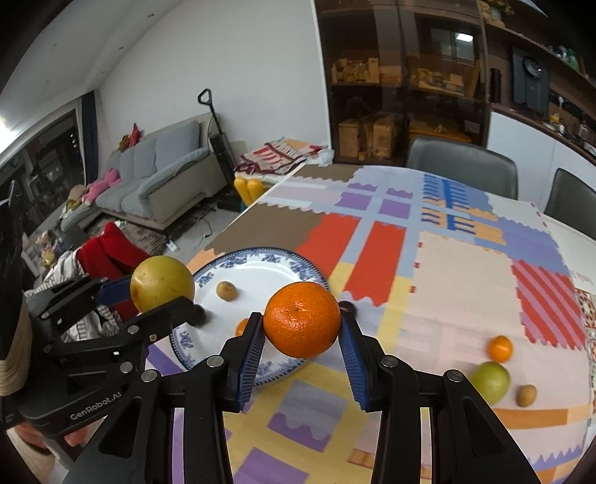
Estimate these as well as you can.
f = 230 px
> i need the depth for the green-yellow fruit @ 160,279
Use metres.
0.13 m.
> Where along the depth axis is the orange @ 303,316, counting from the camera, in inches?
Estimated at 4 in.
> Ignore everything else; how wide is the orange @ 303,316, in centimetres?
Around 4 cm, I'd say.
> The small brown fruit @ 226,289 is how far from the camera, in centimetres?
Looks like 29 cm.
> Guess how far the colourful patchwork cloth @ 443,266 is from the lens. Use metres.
Looks like 0.30 m.
